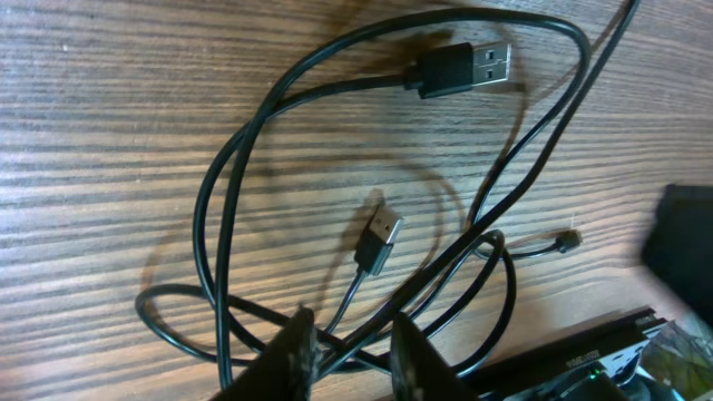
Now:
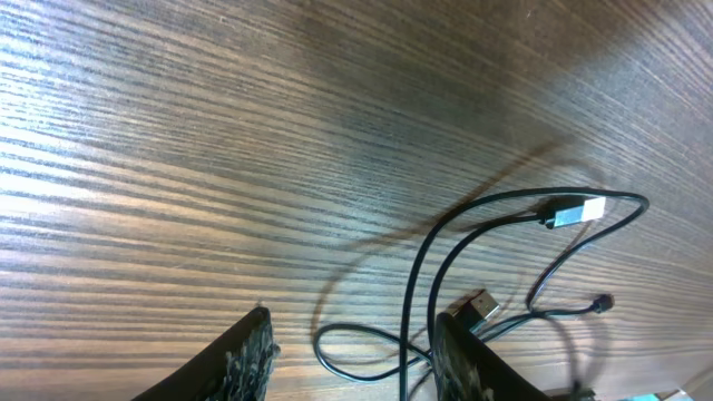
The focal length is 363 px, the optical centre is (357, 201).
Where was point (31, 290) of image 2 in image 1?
out of view
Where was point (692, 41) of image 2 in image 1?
out of view
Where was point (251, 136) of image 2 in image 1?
out of view
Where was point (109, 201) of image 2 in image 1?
out of view
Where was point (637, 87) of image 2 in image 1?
out of view
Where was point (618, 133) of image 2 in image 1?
out of view
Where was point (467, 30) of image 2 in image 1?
out of view
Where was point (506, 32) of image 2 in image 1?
out of view
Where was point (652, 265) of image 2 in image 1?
[649, 125]
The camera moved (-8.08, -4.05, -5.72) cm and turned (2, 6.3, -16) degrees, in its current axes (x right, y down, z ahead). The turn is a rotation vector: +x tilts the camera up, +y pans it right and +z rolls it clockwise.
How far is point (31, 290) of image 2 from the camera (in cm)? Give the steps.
In image 1: out of view, so can't triangulate
Depth ≈ 12.4 cm
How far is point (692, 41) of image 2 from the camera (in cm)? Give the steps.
In image 1: out of view, so can't triangulate
Depth ≈ 14.1 cm
